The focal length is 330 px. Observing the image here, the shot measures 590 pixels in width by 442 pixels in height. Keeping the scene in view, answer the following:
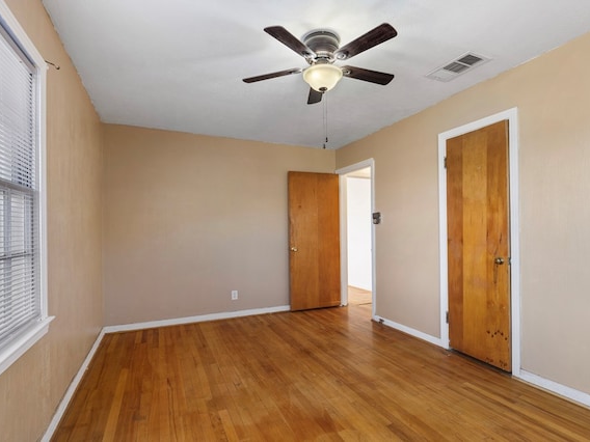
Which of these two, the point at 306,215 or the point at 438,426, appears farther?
the point at 306,215

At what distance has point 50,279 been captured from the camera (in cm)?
203

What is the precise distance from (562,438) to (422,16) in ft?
8.71

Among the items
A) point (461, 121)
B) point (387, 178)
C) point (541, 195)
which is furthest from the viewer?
point (387, 178)

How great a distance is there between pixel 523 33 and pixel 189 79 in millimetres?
2558

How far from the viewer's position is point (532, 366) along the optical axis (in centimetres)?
247

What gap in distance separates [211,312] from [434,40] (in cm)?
399

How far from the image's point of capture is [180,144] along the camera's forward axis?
4403 millimetres

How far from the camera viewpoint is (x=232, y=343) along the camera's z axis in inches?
140

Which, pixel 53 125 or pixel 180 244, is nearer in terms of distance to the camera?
pixel 53 125

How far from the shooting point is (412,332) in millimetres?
3666

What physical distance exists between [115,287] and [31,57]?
296cm

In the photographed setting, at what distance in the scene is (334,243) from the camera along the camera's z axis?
17.0 ft

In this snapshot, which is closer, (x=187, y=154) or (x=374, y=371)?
(x=374, y=371)

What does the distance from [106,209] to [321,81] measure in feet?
10.6

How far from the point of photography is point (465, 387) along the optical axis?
2471 millimetres

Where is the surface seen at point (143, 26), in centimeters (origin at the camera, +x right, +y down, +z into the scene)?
(-97, -125, 215)

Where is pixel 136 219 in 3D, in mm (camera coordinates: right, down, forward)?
(-1977, -19, 4189)

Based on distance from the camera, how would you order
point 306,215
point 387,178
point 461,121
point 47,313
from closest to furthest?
point 47,313 < point 461,121 < point 387,178 < point 306,215

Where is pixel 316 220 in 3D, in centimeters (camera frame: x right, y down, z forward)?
(34, -1, 506)

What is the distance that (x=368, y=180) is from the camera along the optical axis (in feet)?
23.3

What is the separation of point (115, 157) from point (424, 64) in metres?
3.62

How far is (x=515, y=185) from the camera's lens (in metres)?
2.58
